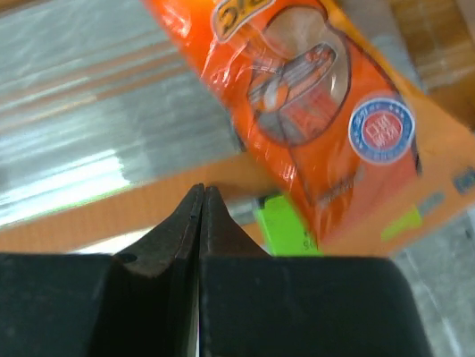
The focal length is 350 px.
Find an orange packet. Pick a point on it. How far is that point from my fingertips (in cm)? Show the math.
Where the fingertips would meet: at (204, 194), depth ≈ 14.9 cm
Orange packet: at (363, 152), depth ≈ 13.2 cm
Forward = object depth - fingertip depth = 13.2 - 14.9 = -1.7 cm
Right of the fingertips ≈ 6.1 cm
Down from the fingertips ≈ -1.8 cm
Distance = sqrt(forward^2 + right^2 + down^2) = sqrt((-1.7)^2 + 6.1^2 + (-1.8)^2) = 6.6 cm
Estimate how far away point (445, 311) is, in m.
0.29
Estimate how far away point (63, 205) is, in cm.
31.6
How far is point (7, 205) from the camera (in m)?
0.32
